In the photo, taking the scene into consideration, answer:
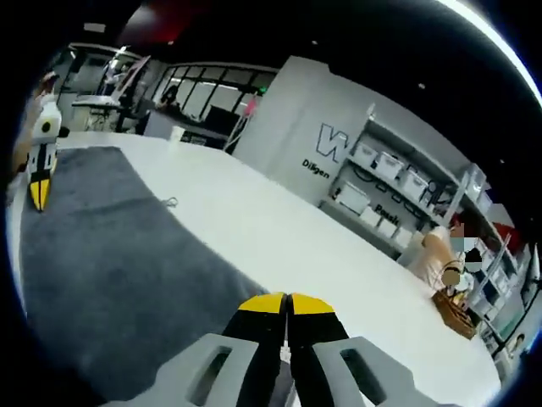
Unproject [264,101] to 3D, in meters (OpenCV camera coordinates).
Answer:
(-0.285, -1.842, 2.588)

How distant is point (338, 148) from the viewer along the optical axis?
2516 millimetres

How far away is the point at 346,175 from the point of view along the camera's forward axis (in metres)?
2.516

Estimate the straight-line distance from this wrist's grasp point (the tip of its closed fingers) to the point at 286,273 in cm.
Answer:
21.6

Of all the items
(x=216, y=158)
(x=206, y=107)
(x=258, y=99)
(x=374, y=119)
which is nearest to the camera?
(x=216, y=158)

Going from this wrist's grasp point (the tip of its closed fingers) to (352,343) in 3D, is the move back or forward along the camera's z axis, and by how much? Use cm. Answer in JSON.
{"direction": "back", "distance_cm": 7.4}

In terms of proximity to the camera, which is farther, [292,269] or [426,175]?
[426,175]

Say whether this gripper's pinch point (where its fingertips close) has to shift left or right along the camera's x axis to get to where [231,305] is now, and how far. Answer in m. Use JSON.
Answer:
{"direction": "left", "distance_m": 0.076}

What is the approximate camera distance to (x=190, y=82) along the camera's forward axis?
3938 millimetres

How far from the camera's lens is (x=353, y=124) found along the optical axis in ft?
7.787

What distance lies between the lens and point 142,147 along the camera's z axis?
507mm

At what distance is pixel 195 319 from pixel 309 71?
10.725 feet

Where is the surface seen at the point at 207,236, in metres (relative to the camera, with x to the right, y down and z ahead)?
(-0.139, 0.046, 0.312)

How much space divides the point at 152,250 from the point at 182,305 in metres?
0.097

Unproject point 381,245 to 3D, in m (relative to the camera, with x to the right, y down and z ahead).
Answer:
(1.498, 0.509, 2.369)

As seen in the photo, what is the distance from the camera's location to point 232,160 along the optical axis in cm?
104.9

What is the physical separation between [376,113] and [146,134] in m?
3.706

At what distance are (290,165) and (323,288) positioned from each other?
2618mm

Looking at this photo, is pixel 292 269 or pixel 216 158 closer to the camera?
pixel 292 269

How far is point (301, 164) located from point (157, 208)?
8.590ft

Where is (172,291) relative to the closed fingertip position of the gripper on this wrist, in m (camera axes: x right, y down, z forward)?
(-0.142, 0.040, 0.043)

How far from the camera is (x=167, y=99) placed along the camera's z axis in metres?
2.308

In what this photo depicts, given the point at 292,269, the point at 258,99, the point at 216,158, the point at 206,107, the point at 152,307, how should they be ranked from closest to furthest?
the point at 152,307, the point at 292,269, the point at 216,158, the point at 258,99, the point at 206,107

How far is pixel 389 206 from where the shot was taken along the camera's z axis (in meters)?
2.343

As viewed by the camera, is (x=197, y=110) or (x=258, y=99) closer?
(x=258, y=99)

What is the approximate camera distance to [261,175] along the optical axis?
1053mm

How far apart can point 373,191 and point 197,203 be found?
255.9 centimetres
